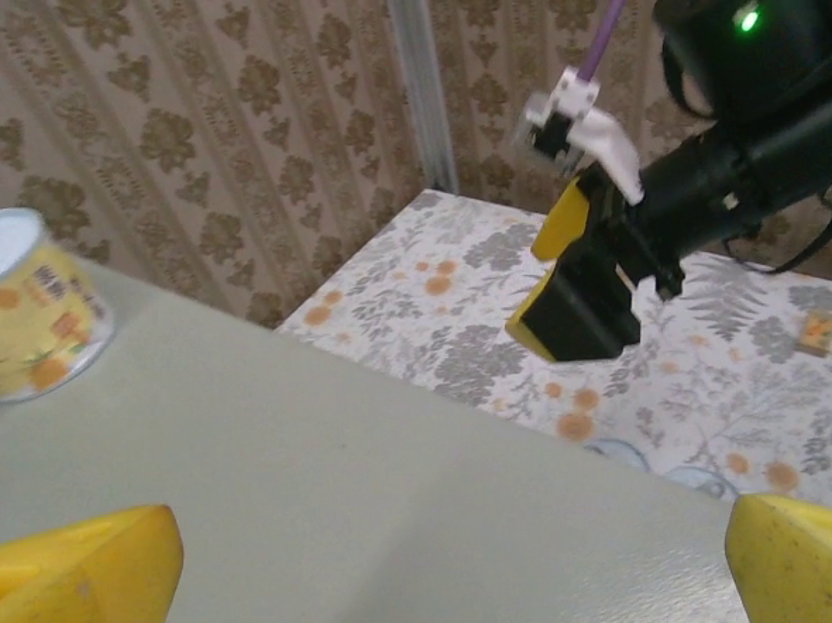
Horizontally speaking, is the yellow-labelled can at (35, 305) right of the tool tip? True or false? false
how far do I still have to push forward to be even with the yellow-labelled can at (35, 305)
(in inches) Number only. 6.2
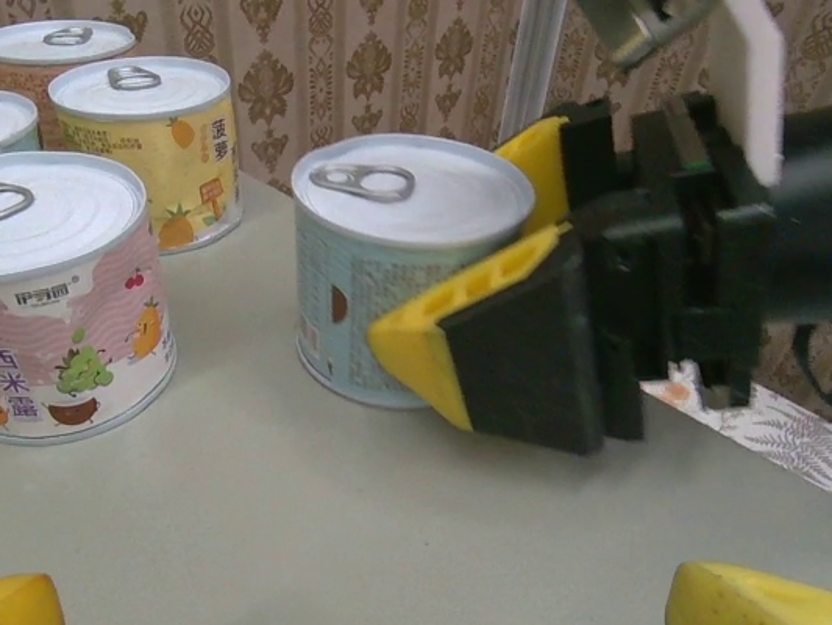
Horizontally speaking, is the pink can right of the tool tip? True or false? false
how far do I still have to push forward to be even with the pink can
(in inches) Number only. 3.0
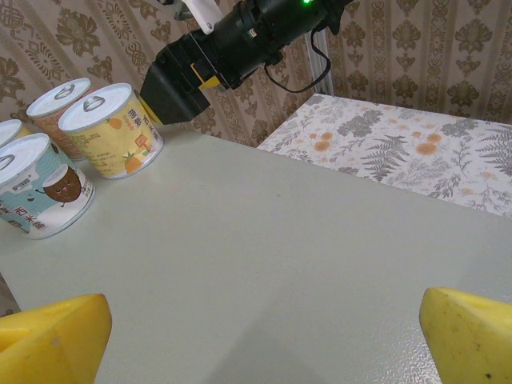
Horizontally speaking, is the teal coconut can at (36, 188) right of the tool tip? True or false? false
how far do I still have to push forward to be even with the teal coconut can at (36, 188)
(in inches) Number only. 6.2
